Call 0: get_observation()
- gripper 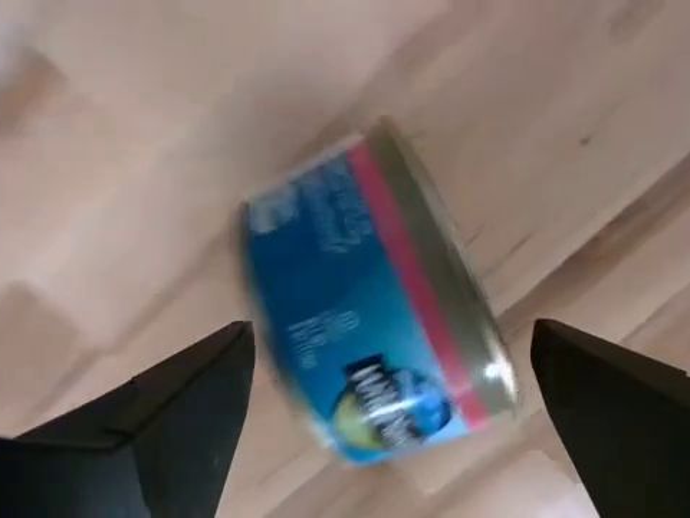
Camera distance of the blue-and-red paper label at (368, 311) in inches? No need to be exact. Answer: 4
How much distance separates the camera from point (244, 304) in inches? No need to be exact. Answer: 7
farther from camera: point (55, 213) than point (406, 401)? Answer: Yep.
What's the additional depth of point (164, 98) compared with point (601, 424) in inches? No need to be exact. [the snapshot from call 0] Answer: 3
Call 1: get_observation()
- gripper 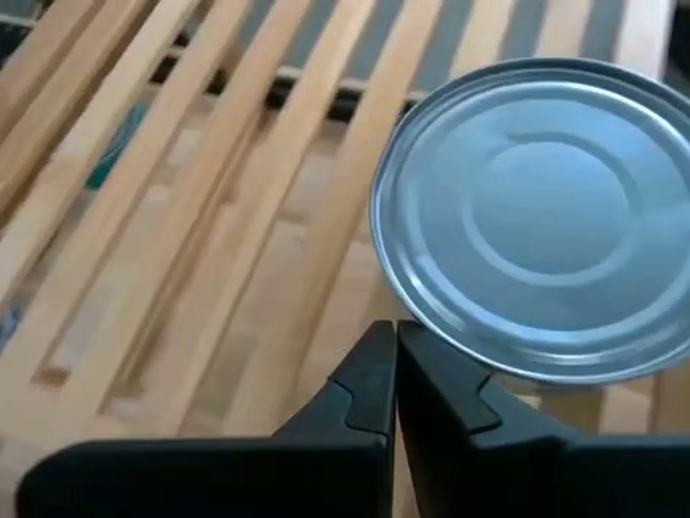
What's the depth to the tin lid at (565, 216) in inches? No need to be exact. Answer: 4
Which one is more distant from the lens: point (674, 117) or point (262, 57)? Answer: point (262, 57)
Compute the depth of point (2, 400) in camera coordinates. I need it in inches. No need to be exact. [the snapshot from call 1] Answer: 6
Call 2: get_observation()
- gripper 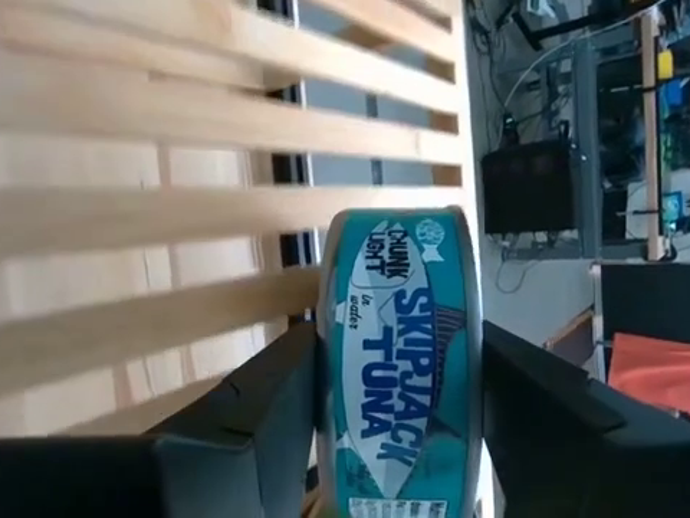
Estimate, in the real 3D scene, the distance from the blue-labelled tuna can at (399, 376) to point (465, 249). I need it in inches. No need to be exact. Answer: 1
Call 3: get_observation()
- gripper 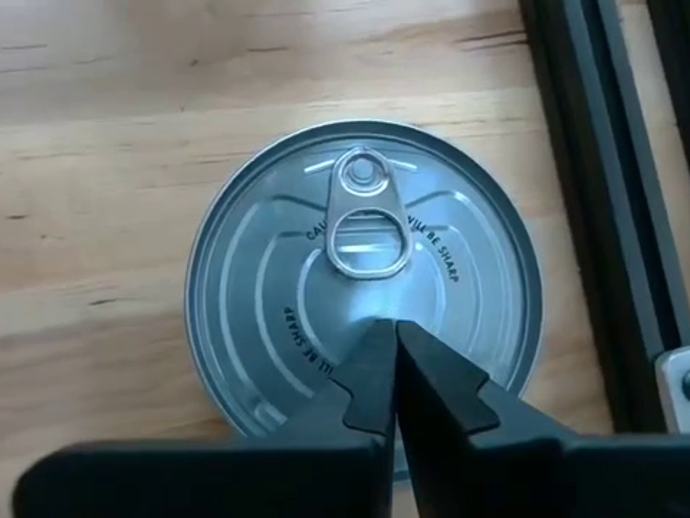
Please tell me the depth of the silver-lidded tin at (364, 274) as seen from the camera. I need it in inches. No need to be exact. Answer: 5
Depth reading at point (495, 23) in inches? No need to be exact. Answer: 7
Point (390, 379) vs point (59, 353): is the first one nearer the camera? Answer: Yep.
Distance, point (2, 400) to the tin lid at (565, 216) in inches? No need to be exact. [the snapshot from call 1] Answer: 7
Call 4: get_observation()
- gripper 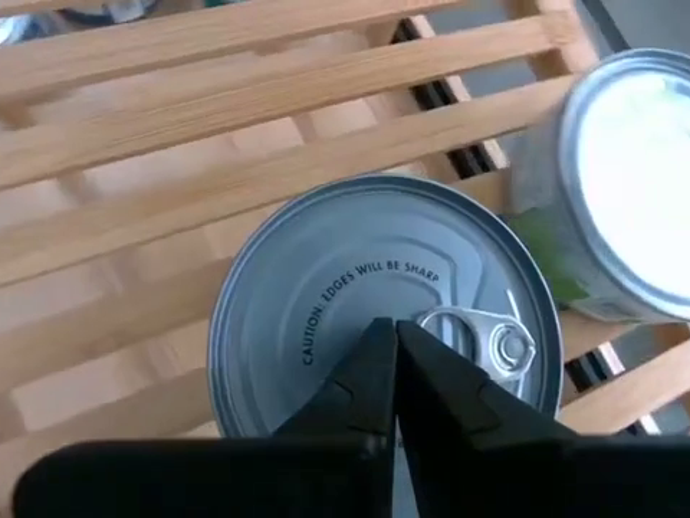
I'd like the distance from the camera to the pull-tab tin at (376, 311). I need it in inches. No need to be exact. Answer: 4
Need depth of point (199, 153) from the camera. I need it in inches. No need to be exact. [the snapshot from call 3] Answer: 6
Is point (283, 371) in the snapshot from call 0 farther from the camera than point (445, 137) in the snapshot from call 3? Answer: Nope.
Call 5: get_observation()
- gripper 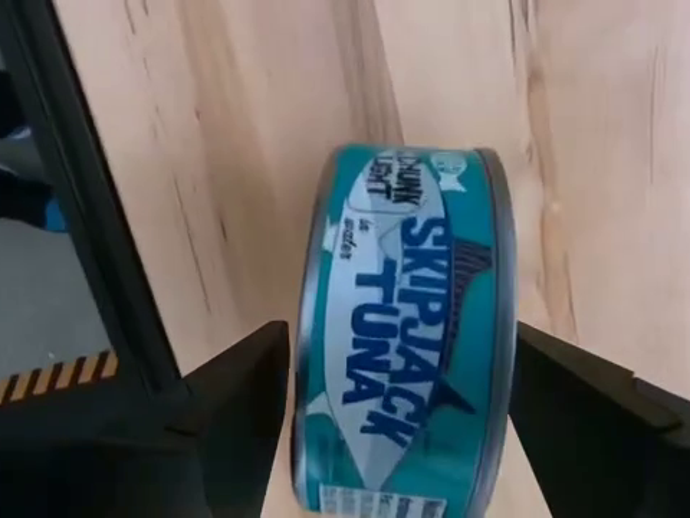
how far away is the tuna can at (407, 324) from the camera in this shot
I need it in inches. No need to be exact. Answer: 3
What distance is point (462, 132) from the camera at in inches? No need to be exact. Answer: 6
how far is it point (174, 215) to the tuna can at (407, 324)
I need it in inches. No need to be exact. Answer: 4
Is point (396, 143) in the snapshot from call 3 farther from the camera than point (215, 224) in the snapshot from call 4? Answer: Nope.
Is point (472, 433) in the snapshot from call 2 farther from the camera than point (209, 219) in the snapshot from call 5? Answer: Nope.
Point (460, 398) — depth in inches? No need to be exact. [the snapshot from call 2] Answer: 4
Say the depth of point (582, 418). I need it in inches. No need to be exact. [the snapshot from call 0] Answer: 3
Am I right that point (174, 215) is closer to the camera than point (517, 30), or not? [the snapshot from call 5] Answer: Nope.
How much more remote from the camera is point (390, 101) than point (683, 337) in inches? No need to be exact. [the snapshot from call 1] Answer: 3
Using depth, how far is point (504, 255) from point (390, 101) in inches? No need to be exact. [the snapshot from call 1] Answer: 4
